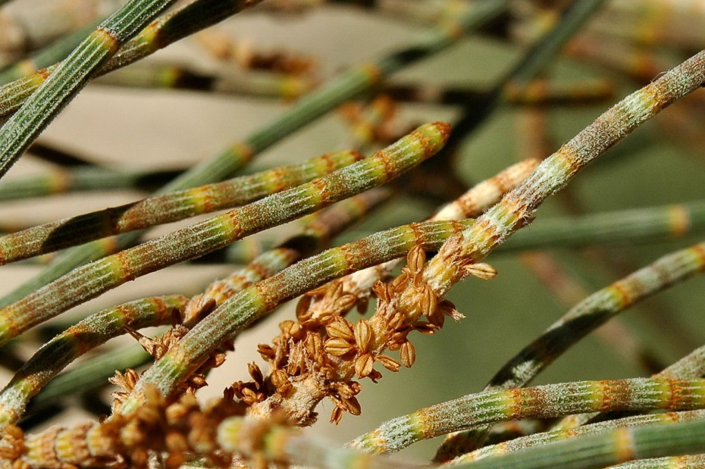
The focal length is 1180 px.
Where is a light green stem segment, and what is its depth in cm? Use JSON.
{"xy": [283, 291], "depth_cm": 5.0}
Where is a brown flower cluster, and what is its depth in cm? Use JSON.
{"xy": [341, 346], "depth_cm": 5.1}
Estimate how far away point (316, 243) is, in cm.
6.0
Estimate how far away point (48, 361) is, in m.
0.050
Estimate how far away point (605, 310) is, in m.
0.057
